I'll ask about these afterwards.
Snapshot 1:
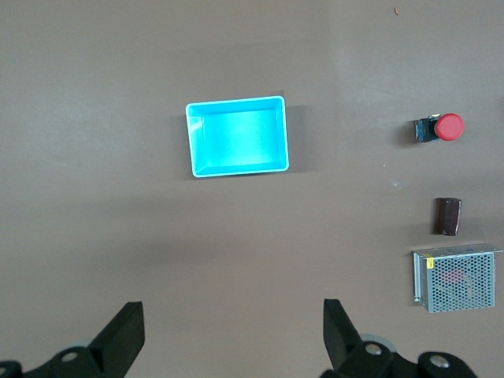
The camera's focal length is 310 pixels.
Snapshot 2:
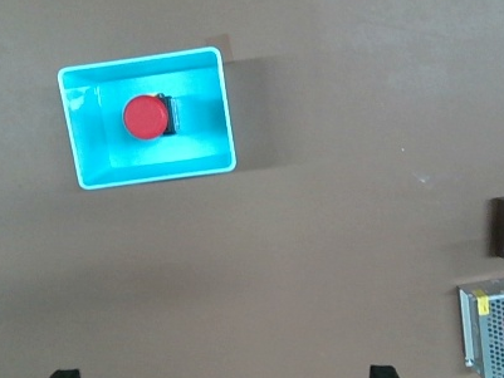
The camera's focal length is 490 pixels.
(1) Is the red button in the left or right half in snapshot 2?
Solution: Left.
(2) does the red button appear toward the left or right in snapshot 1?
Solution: Right.
